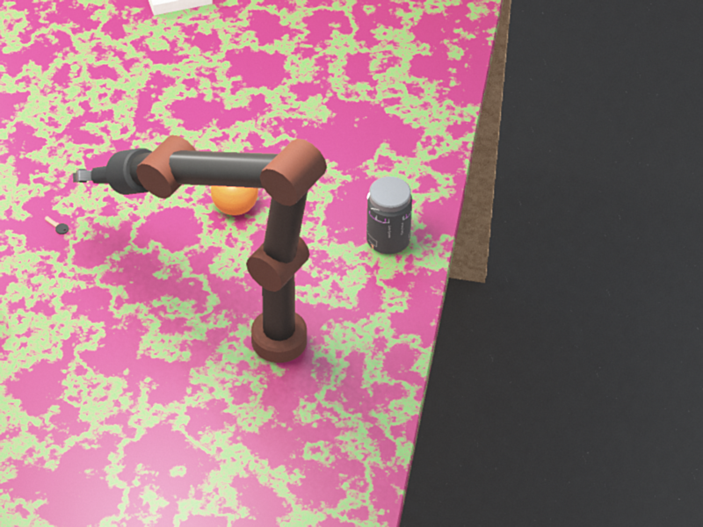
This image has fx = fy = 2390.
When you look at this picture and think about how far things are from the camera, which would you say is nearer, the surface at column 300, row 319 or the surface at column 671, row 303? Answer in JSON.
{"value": "surface at column 300, row 319"}

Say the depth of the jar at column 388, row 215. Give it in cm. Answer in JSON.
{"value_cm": 369}

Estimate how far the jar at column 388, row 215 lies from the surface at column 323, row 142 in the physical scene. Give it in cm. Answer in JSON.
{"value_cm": 28}

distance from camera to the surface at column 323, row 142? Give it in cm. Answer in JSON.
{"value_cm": 392}

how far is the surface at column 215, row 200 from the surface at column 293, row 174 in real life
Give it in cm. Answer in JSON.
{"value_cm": 51}

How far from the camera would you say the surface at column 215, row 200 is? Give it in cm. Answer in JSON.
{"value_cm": 378}

